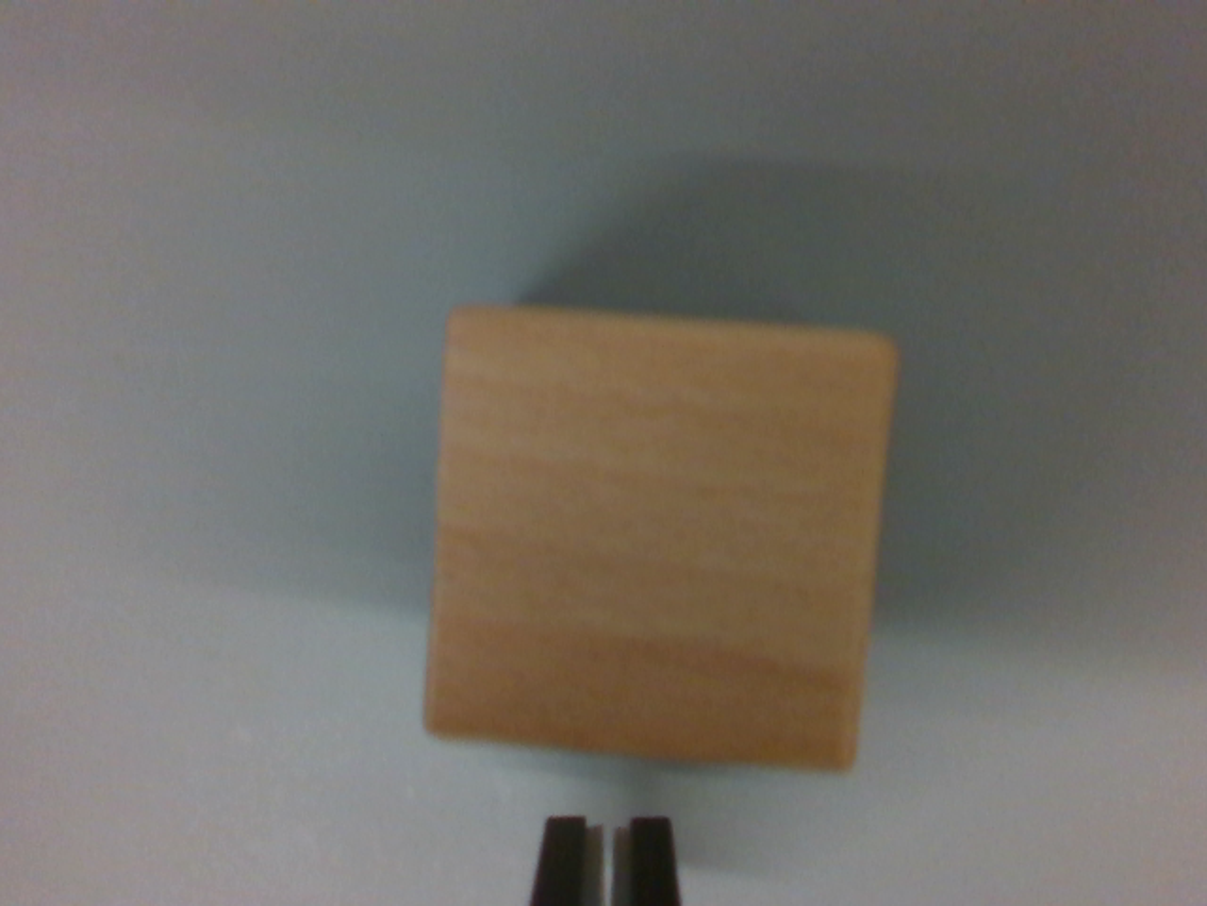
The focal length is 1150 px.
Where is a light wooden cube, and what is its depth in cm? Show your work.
Pixel: (661, 538)
Opposite edges: (436, 519), (878, 554)
Apparent size = √((878 − 436)² + (554 − 519)²) = 443 px
Physical size ≈ 4.4 cm
Distance = focal length × physical size ÷ apparent size = 1150 × 4.4 ÷ 443 = 11.4 cm
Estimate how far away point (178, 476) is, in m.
0.157
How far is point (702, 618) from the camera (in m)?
0.114
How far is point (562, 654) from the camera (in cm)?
11.6
